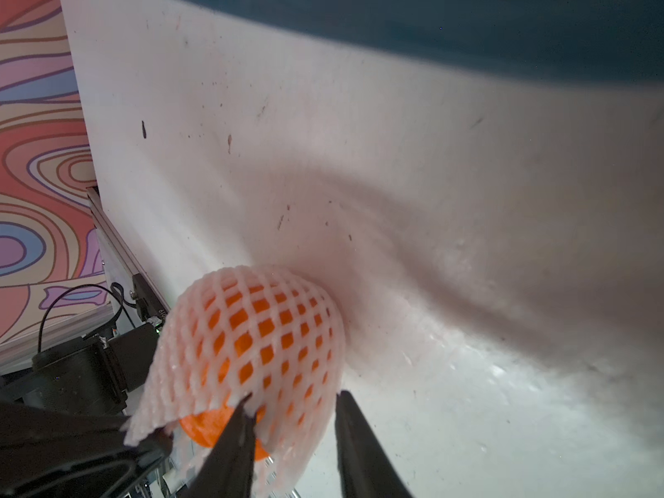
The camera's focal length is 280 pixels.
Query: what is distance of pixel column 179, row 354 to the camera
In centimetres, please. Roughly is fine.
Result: 10 cm or so.
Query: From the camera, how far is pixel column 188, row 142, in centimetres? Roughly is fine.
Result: 19 cm, roughly.
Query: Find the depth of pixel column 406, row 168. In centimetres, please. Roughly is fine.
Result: About 10 cm.
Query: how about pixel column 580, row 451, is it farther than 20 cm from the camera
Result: No
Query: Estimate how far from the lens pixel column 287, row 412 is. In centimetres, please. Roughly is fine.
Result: Somewhere near 10 cm.
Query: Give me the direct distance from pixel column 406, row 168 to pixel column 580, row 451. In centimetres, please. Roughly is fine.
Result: roughly 10 cm
